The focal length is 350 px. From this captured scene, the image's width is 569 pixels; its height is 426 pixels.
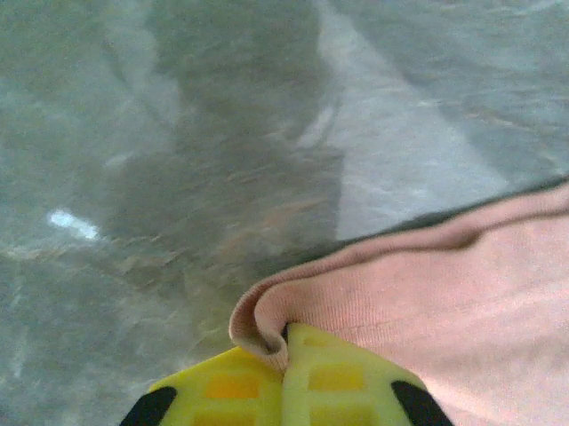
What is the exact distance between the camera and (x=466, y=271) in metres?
0.085

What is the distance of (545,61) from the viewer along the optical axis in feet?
0.234

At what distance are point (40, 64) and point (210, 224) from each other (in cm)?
4.3

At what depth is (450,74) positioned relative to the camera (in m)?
0.070

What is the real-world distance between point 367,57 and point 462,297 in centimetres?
6.2

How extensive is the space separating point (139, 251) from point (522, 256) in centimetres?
9.2

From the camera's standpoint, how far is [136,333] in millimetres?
87

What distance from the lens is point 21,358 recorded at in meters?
0.086

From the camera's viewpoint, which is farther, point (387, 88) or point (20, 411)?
point (20, 411)

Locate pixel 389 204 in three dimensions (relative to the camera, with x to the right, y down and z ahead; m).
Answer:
(0.025, -0.002, 0.081)

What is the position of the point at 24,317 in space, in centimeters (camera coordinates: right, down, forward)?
(-6.0, 2.4, 8.1)

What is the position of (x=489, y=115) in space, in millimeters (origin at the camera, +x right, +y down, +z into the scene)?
(45, -21, 75)

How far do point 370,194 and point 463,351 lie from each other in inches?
2.06

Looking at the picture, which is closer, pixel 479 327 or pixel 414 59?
pixel 414 59

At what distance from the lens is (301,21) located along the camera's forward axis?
6.3 cm

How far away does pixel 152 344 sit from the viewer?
89 millimetres

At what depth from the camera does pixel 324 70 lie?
0.067 metres

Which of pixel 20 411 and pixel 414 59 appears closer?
pixel 414 59

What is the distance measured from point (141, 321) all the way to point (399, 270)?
0.210 ft

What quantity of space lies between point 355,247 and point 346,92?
0.035m

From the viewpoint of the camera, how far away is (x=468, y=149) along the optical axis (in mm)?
77
